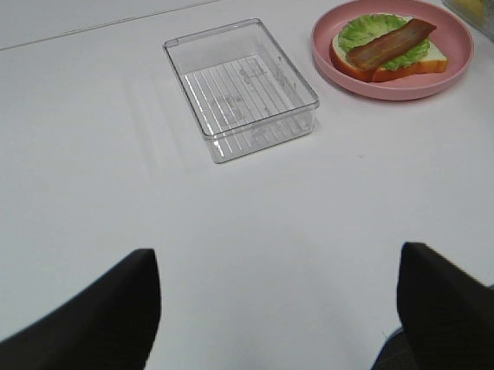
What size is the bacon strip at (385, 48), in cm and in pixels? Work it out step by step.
Actual size ≈ 12.3 cm
Endpoints: (354, 64), (435, 25)
Size in pixels = √((435 − 354)² + (64 − 25)²) = 90 px
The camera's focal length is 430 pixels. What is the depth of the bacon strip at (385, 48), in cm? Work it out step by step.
Distance from the camera = focal length × actual size ÷ size in pixels = 430 × 12.3 ÷ 90 = 58.8 cm
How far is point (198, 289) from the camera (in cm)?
37.9
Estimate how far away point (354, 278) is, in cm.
38.2
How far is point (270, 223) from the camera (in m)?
0.421
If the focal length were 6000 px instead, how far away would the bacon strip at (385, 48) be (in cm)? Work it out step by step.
Distance from the camera = focal length × actual size ÷ size in pixels = 6000 × 12.3 ÷ 90 = 820.0 cm
